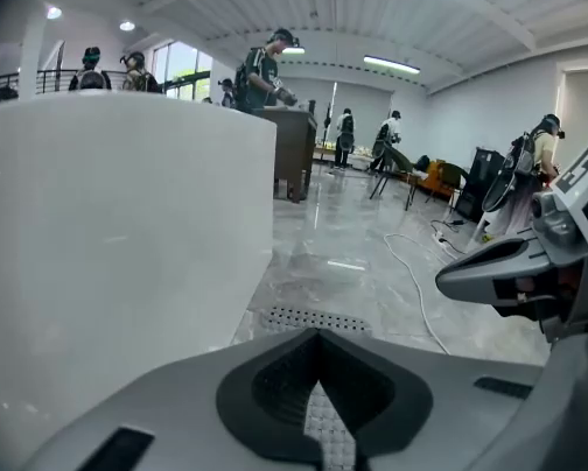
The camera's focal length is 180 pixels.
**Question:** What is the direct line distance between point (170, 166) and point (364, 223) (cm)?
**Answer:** Just about 132.2 cm.

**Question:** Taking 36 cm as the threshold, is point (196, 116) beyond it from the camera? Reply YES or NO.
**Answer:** NO

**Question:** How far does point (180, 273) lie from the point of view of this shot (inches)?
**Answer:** Approximately 10.5 in.

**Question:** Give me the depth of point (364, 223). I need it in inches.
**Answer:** It's 51.9 in away.

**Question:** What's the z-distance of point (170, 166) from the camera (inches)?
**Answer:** Maybe 8.5 in.

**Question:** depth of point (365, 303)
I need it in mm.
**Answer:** Close to 617 mm.

